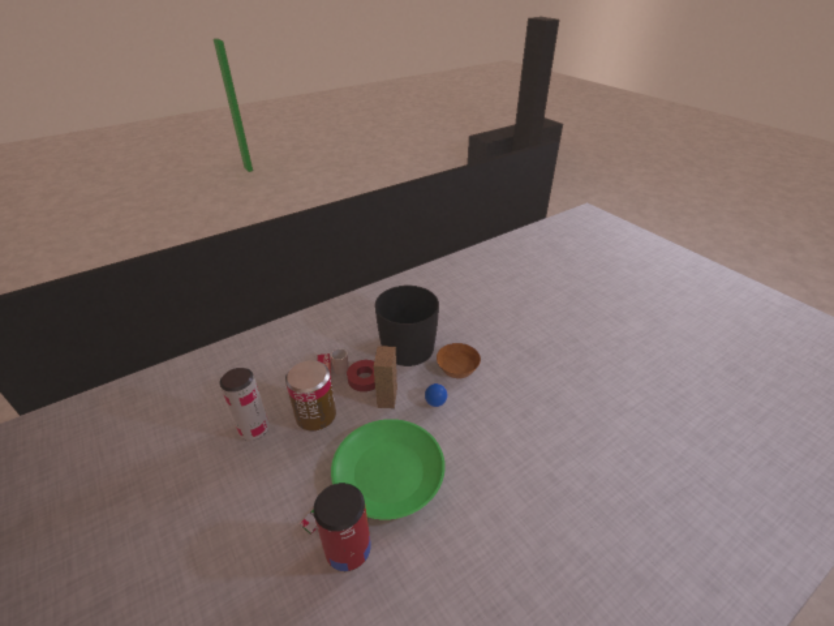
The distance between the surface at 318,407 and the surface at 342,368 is 6in.
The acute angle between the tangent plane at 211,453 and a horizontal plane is 0°.
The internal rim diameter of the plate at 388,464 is 7in.
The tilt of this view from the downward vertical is 51°.
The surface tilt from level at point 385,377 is 90°.
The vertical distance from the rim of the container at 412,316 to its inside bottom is 4in.
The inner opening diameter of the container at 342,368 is 1in.
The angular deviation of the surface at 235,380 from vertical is 89°.
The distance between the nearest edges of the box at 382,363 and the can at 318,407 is 3in.
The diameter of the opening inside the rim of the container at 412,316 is 5in.
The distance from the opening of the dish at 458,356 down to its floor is 1in.
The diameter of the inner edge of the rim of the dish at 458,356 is 3in.
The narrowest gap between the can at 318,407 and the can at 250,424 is 2in.
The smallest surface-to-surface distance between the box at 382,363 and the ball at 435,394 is 2in.
